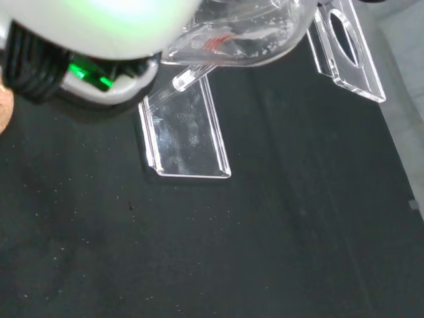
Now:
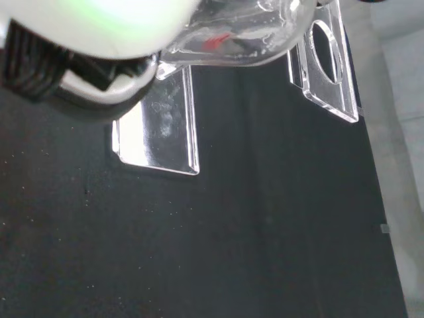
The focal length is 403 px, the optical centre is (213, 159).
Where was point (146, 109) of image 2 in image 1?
[172, 121]
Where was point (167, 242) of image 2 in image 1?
[212, 246]
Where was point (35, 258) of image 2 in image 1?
[96, 278]
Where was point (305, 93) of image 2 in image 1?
[336, 80]
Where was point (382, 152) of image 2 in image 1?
[398, 130]
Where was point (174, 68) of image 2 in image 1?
[192, 78]
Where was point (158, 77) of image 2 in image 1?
[178, 89]
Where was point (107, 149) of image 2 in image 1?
[143, 164]
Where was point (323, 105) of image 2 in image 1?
[352, 89]
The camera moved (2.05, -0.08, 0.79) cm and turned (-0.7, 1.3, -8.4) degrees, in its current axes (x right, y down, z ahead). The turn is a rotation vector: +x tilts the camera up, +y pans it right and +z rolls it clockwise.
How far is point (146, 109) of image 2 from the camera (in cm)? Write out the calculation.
Match in image 1: (172, 121)
Lens distortion: small
Corrected for the turn = (172, 121) rotated by (0.7, -1.3, 8.4) degrees = (169, 110)
Shift in x = 169 - 146 = 23 px
Pixels from centre = 169 - 213 = -44 px
Depth = (focal length * move right - pixels from centre * move ahead) / shift = (403 * 2.05 - (-44) * 0.79) / 23 = (826.15 - (-34.76)) / 23 = 860.91 / 23 = 37.4 cm
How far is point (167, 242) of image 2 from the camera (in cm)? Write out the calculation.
Match in image 1: (212, 246)
Lens distortion: small
Corrected for the turn = (212, 246) rotated by (0.7, -1.3, 8.4) degrees = (191, 239)
Shift in x = 191 - 167 = 24 px
Pixels from centre = 191 - 213 = -22 px
Depth = (focal length * move right - pixels from centre * move ahead) / shift = (403 * 2.05 - (-22) * 0.79) / 24 = (826.15 - (-17.38)) / 24 = 843.53 / 24 = 35.1 cm
